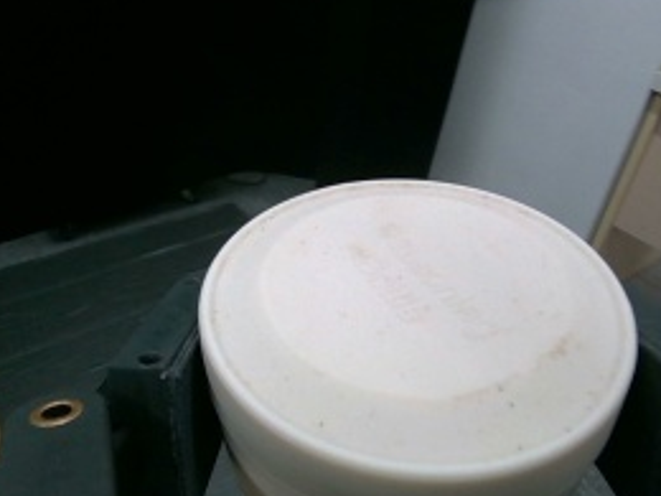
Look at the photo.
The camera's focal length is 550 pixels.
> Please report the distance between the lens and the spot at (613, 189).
~130.7 centimetres
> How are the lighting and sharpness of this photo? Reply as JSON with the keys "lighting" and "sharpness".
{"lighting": "dim", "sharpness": "slightly blurry"}
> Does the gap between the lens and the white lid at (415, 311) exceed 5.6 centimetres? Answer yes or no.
Yes
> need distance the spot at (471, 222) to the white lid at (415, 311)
~2.3 centimetres
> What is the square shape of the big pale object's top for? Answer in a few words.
Its top is round, not square.
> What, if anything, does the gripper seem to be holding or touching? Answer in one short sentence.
A round white object sits between the dark green parts at the bottom, but it isn't clear whether they are gripping it.
